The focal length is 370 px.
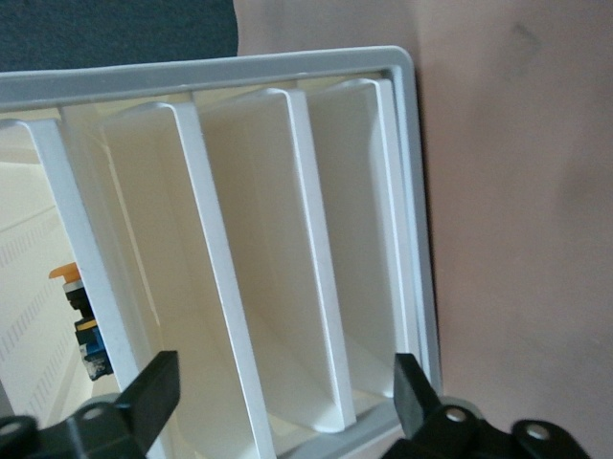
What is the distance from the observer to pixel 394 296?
300 millimetres

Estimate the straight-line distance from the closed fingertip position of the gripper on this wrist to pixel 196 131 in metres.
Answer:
0.136

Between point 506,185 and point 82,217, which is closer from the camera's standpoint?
point 82,217

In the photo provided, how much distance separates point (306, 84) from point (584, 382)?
9.10 inches

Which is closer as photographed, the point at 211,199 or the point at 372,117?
the point at 211,199

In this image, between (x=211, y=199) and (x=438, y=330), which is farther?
(x=438, y=330)

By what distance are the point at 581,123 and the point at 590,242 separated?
0.057 m

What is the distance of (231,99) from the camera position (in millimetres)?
226

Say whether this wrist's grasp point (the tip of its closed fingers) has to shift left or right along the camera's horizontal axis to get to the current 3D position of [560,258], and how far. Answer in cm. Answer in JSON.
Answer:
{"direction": "right", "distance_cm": 14.2}

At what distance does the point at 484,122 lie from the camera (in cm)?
21.7

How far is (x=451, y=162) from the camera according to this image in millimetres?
246

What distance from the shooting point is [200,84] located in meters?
0.196

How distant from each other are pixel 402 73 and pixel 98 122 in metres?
0.193

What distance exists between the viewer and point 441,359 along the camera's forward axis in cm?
30.4

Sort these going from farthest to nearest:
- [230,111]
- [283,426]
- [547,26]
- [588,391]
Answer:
1. [283,426]
2. [230,111]
3. [588,391]
4. [547,26]

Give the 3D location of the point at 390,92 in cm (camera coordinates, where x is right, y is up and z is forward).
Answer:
(5.5, 9.7, 25.3)

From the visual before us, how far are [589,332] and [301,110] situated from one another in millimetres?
199

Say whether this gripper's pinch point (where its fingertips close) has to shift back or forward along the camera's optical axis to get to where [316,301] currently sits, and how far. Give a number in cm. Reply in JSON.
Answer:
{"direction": "forward", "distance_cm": 10.0}

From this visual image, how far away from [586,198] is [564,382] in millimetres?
107

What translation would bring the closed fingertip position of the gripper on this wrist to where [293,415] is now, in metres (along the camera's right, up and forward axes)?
(-0.003, -0.088, 0.140)

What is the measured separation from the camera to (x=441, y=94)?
241 millimetres

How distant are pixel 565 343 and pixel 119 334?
24.4 centimetres

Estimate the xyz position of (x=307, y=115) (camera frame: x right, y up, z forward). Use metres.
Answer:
(-0.001, 0.074, 0.231)

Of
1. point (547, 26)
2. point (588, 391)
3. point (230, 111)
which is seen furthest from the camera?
point (230, 111)

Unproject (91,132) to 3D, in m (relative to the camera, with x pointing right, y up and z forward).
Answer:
(-0.125, 0.058, 0.212)

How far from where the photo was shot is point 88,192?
0.196 metres

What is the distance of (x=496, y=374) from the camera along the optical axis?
252 mm
